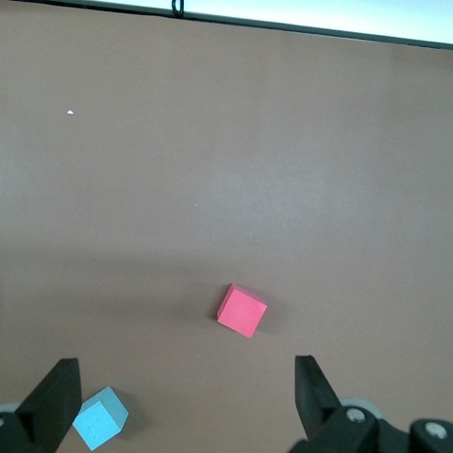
1. Which side of the image would the pink cube at <241, 311> move toward on its way to the cyan block at <100, 420>, the left or the right?
1) left 2) right
1
2. Does the pink cube at <241, 311> measure narrower than 14 centimeters?
1) No 2) Yes
2
3. is the pink cube at <241, 311> down or up from the cyan block at <100, 420> in the photo? choose one
1) down 2) up
2
